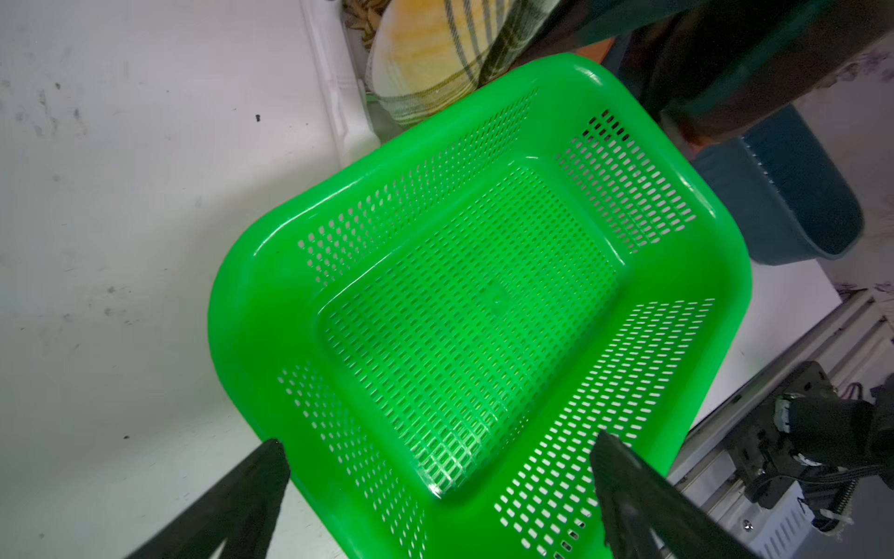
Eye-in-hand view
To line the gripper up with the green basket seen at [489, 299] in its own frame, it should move 4.5 centimeters right and 6.7 centimeters down.
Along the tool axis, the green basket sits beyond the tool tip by 19.6 centimeters.
